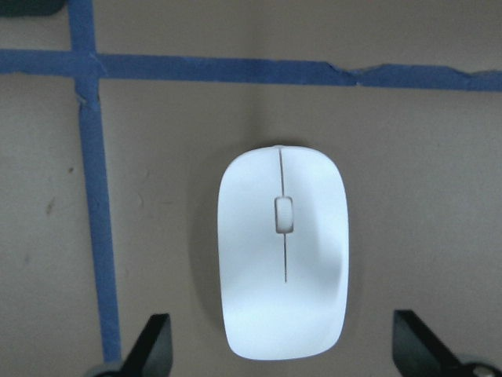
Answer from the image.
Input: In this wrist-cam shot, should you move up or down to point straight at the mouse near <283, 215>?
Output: Up in the wrist-cam view.
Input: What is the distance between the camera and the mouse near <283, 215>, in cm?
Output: About 15.6cm.
